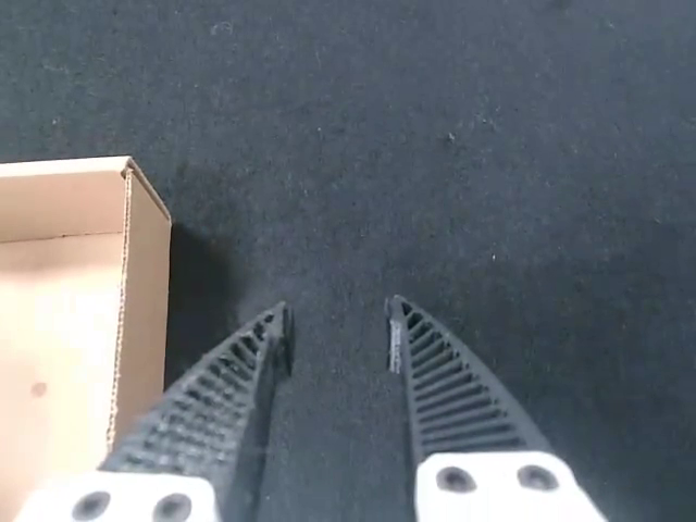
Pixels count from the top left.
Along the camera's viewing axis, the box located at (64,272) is 22 cm out.
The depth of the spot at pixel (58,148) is 25 cm.
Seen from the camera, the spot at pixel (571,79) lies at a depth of 25 cm.
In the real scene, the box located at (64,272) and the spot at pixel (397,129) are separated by 17 cm, point to point.
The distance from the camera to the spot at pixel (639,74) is 25 cm.
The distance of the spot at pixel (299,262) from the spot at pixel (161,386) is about 8 cm.
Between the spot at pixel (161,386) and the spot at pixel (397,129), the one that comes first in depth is the spot at pixel (161,386).
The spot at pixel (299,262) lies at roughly 22 cm from the camera.
